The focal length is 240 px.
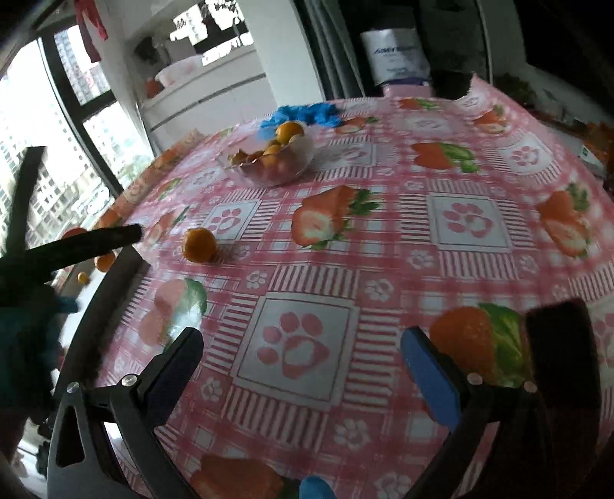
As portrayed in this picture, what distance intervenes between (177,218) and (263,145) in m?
0.164

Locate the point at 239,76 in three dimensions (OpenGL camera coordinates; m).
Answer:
(-0.362, 1.095, -1.033)

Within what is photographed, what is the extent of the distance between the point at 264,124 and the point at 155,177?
31.4 centimetres

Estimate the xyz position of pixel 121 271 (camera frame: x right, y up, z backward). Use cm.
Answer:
(-23.2, -1.2, -23.9)

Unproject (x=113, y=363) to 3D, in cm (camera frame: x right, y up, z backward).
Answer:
(-19.7, -10.6, -17.2)

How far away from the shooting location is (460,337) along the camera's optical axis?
0.112 meters

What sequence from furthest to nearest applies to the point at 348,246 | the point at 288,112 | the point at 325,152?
the point at 288,112, the point at 325,152, the point at 348,246

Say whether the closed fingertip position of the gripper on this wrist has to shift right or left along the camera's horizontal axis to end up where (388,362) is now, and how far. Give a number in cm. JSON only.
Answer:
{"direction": "right", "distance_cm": 4.9}

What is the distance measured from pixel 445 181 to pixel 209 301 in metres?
0.253

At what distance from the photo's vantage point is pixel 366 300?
0.149 metres

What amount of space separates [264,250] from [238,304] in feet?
0.184

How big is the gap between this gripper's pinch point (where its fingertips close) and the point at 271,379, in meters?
0.040

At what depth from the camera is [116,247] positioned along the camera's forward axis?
155 millimetres

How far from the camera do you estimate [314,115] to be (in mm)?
398

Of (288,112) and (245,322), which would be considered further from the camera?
(288,112)

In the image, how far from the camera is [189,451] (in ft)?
0.353

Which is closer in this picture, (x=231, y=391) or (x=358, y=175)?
(x=231, y=391)

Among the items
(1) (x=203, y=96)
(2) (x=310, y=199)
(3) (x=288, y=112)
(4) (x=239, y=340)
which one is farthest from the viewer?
(1) (x=203, y=96)

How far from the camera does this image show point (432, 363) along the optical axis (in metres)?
0.075

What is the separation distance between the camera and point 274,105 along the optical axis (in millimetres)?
1161

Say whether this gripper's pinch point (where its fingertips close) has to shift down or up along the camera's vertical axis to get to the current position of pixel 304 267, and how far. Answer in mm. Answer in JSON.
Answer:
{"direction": "up", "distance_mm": 32}

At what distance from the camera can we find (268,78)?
95.4 cm

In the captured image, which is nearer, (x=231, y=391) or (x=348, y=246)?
(x=231, y=391)

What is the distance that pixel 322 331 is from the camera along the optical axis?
0.469 feet

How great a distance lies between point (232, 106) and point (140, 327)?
4.888ft

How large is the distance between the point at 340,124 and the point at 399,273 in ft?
1.070

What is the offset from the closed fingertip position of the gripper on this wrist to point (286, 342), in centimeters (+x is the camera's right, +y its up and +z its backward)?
(-1.1, -1.5, -1.6)
